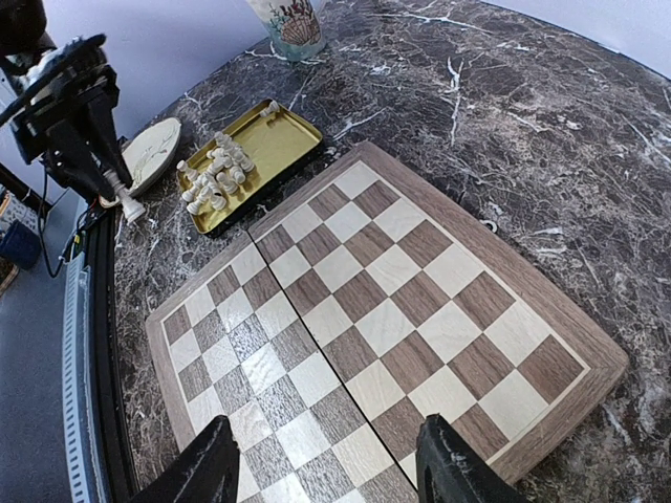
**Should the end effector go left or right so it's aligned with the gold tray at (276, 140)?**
Confirmed: left.

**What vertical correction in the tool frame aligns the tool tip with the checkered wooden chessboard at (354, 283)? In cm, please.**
The up/down move of the end effector in its own frame that lines it up with the checkered wooden chessboard at (354, 283) is 4.3 cm down.

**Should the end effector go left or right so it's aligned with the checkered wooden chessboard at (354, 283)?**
Confirmed: right.

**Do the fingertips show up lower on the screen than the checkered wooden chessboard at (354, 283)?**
Yes.

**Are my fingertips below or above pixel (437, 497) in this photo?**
The fingertips appear above pixel (437, 497) in the photo.

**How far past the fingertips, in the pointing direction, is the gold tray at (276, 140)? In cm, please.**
38.7 cm more.

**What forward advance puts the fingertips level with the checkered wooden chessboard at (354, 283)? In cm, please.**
The checkered wooden chessboard at (354, 283) is 15.9 cm ahead.

